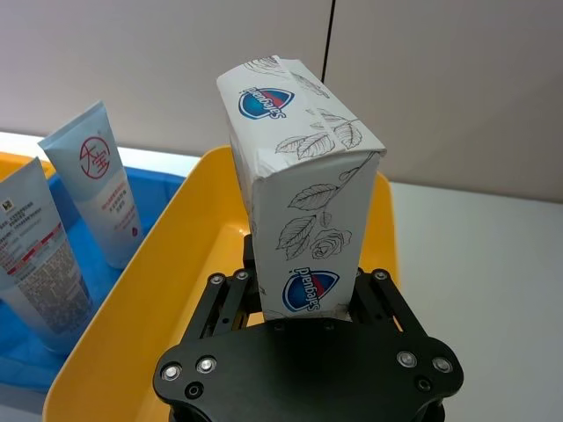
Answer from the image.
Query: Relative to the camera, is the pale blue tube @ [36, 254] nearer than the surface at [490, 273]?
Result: Yes
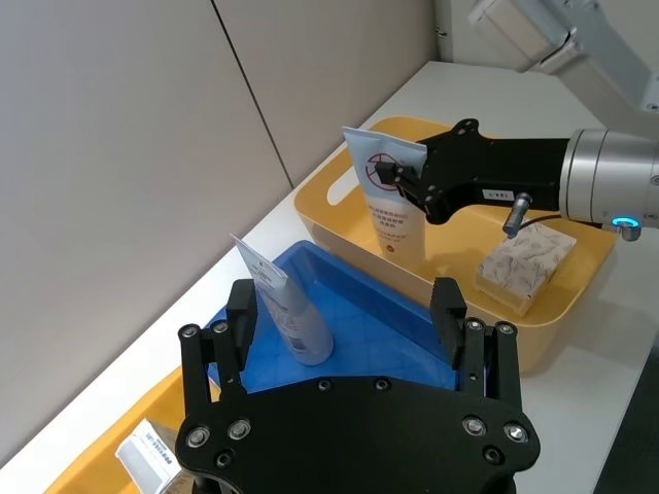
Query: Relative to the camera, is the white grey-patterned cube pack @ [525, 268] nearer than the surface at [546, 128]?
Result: Yes
